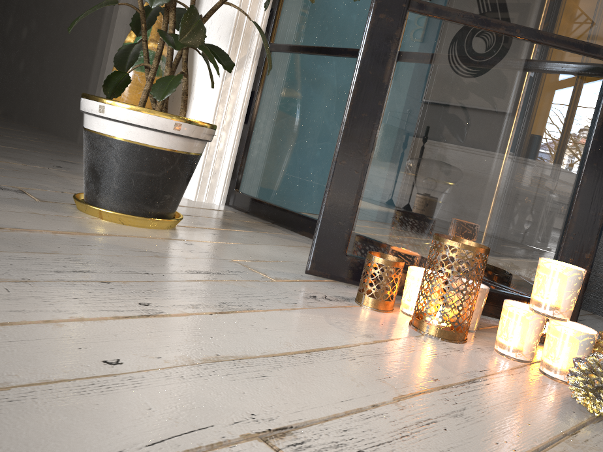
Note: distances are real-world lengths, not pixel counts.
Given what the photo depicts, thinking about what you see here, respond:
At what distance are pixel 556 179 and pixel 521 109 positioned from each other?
0.18m

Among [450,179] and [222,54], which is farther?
[222,54]

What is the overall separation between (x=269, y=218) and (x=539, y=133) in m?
1.04

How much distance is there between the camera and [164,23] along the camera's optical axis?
152 centimetres

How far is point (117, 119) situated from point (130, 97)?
28.2 inches

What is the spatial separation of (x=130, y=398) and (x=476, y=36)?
107 cm

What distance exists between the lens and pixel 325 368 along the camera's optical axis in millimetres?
818

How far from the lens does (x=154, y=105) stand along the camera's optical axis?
161 cm

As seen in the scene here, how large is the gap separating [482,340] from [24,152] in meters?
2.03

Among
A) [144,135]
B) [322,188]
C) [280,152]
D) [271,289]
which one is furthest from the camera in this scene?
[280,152]

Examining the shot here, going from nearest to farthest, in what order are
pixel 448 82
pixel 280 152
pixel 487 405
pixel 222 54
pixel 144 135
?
pixel 487 405, pixel 448 82, pixel 144 135, pixel 222 54, pixel 280 152

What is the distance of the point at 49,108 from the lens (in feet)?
12.4

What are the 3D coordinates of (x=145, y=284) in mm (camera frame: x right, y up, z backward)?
(-268, -99, -997)

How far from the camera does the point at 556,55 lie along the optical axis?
4.22 feet

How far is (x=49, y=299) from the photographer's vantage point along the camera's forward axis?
818 mm

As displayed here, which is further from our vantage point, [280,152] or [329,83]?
[280,152]

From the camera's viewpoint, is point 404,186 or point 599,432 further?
point 404,186

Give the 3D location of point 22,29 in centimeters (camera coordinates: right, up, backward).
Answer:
(-209, 147, -424)

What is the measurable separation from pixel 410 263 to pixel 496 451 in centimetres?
68

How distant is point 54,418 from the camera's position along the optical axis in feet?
1.74

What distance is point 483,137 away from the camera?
131 centimetres

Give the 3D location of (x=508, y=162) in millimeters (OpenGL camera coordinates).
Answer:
(473, 145, -1317)

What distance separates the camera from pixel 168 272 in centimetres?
111
